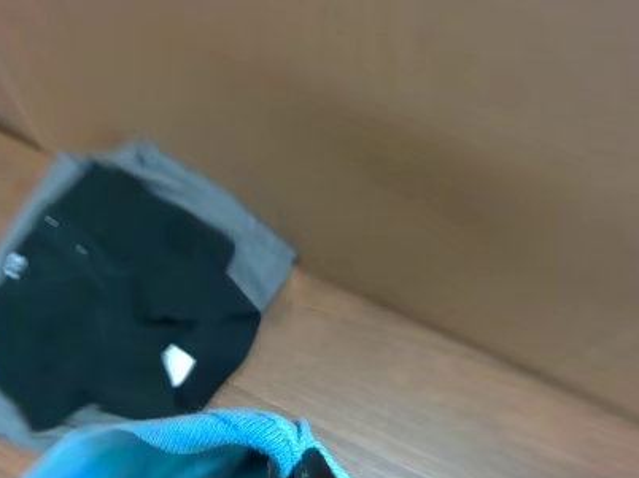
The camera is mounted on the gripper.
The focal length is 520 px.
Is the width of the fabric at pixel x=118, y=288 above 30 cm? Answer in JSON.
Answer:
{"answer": false}
